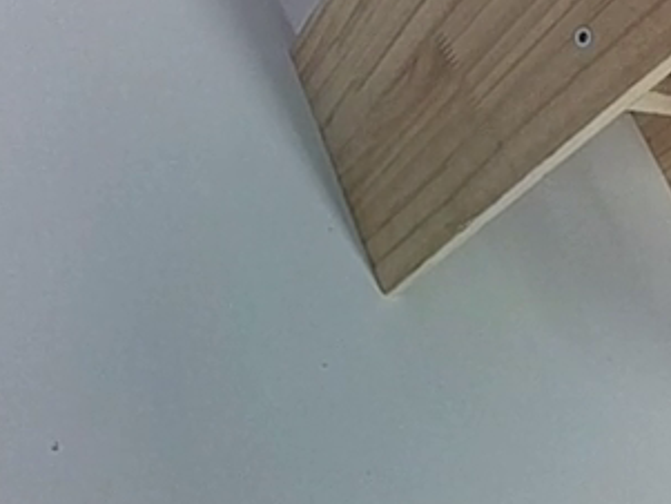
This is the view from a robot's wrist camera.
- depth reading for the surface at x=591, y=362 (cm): 53.0
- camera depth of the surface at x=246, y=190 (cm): 46.2
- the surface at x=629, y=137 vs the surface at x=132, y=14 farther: surface at x=629, y=137
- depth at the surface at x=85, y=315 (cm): 37.7
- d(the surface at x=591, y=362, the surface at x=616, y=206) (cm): 17.5
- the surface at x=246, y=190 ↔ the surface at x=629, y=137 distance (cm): 43.0
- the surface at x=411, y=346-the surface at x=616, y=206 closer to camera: surface at x=411, y=346
